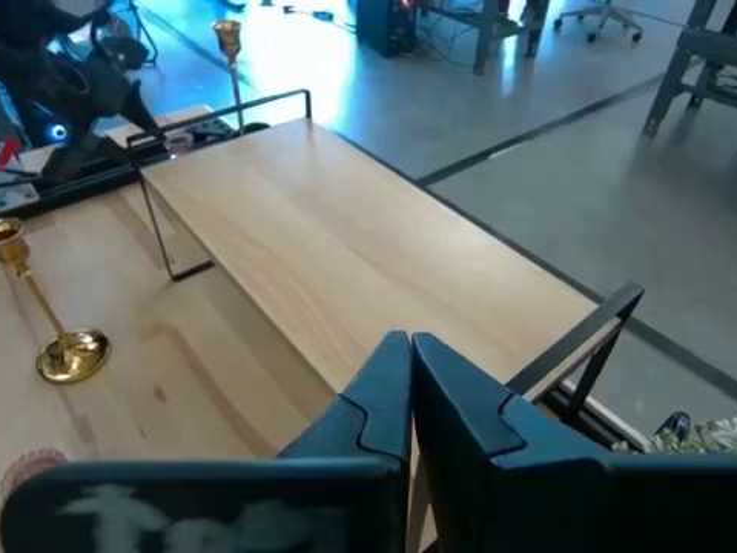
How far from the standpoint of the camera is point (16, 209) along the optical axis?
2.118 ft

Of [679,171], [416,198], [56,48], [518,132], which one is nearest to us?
[416,198]

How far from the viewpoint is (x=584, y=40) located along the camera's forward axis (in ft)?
12.560

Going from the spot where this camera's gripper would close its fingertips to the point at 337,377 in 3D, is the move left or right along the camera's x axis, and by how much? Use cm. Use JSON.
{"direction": "left", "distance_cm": 3.1}

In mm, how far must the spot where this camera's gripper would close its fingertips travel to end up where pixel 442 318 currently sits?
246

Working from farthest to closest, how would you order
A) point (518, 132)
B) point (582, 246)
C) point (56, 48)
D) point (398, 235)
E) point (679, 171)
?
point (518, 132) > point (679, 171) > point (582, 246) > point (56, 48) > point (398, 235)

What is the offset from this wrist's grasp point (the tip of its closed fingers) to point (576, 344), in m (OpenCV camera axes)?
(0.110, 0.022, 0.180)

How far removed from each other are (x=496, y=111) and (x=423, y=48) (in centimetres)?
94.8

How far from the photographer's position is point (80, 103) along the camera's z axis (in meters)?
0.519

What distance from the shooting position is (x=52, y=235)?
2.087ft

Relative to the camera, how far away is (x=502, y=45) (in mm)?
3683

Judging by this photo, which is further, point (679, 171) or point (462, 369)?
point (679, 171)

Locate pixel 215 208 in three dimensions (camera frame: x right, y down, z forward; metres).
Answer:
(-0.134, -0.060, 0.440)

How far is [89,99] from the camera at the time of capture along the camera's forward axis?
0.520 m

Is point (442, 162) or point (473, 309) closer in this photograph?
point (473, 309)

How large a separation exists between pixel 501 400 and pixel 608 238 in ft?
7.253

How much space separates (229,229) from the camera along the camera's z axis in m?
0.419

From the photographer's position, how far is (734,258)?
1.972m

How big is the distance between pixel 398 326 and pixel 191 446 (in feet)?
0.731

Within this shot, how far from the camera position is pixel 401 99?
300.0 centimetres

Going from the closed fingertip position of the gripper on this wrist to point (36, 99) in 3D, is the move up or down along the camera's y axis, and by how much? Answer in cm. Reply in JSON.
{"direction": "up", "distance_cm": 20.0}

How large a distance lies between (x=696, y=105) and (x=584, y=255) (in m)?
1.844

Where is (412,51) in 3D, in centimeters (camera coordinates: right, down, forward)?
(31.4, -160.0, 352.8)

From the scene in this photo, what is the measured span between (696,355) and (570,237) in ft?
2.147

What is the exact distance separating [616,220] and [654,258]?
25.5 cm

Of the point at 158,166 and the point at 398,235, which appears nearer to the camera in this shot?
the point at 398,235

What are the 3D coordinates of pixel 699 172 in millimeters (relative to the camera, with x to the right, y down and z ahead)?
(1639, -513, 2434)
